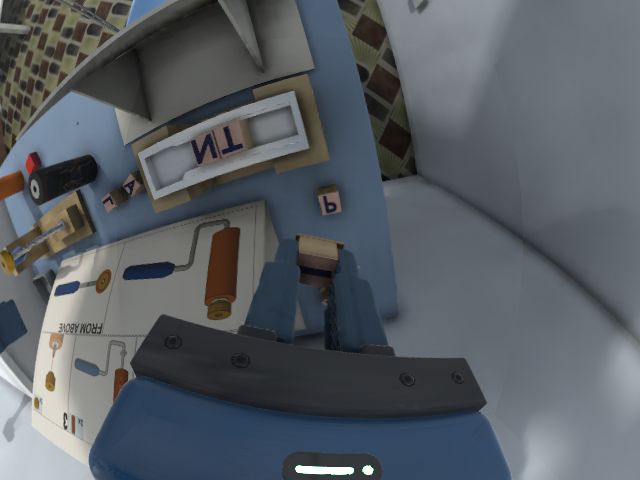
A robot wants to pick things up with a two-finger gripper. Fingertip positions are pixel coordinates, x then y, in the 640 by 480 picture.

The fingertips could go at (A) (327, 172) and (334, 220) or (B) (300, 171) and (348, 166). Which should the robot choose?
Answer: A

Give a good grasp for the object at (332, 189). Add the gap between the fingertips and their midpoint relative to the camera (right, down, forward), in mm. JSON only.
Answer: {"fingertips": [[309, 200], [348, 193]], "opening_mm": 42, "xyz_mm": [10, -45, 269]}

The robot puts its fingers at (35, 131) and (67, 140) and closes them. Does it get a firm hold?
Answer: No

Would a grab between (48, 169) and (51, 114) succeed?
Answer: No

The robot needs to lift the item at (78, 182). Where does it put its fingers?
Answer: [[48, 157], [59, 205]]

